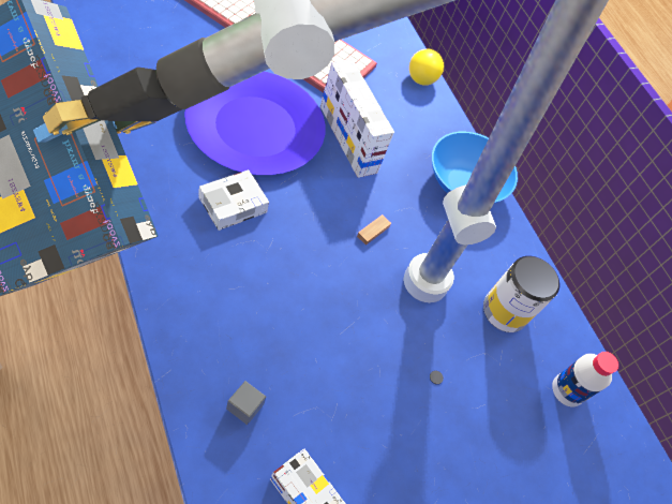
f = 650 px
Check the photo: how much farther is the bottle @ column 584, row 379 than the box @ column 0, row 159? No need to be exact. 30 centimeters
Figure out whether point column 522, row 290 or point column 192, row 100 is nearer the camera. Point column 192, row 100
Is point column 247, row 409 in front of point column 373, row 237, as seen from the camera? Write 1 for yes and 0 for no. 1
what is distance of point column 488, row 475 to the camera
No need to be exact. 86 centimeters
